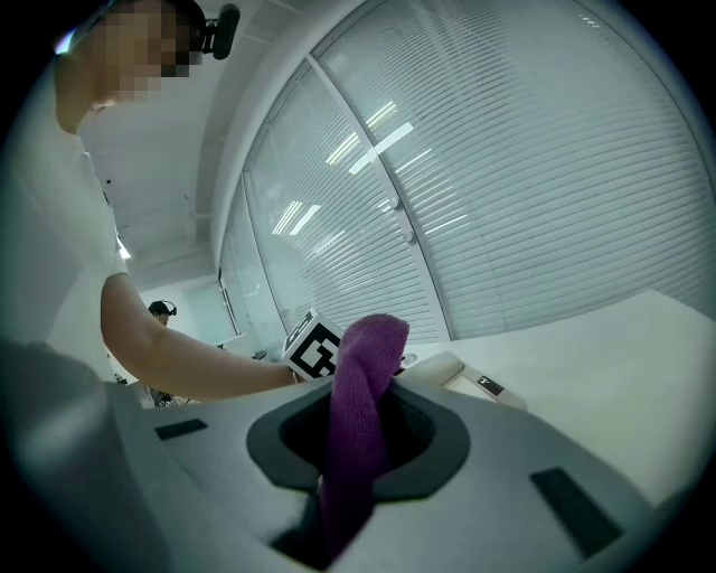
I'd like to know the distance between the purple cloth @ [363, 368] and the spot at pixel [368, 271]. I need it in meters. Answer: 0.546 meters.
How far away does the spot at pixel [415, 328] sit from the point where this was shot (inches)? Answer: 21.5 inches.
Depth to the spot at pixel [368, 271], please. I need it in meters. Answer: 0.616 meters.
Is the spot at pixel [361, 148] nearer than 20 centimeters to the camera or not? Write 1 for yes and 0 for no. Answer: 0
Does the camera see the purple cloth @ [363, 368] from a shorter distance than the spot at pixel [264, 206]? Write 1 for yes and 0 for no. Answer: 1
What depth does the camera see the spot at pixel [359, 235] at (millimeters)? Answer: 600 millimeters.
